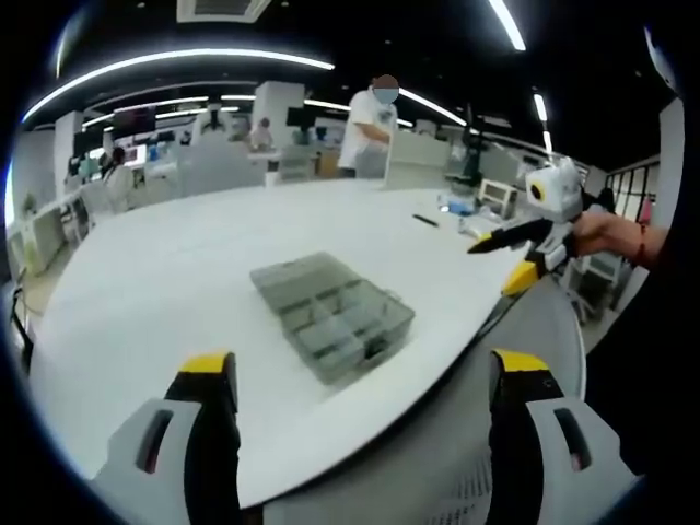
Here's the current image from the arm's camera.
(1) i need the depth for point [380, 389]
Reply in plain English.
Solution: Along the camera's viewing axis, point [380, 389] is 0.26 m out.
(2) Find the distance between point [218, 81] and point [411, 96]. Reply in plain English.
Solution: The direct distance between point [218, 81] and point [411, 96] works out to 4.12 m.
(3) Estimate the distance between the camera and point [415, 350]. Reply in plain English.
Solution: Point [415, 350] has a depth from the camera of 0.32 m.
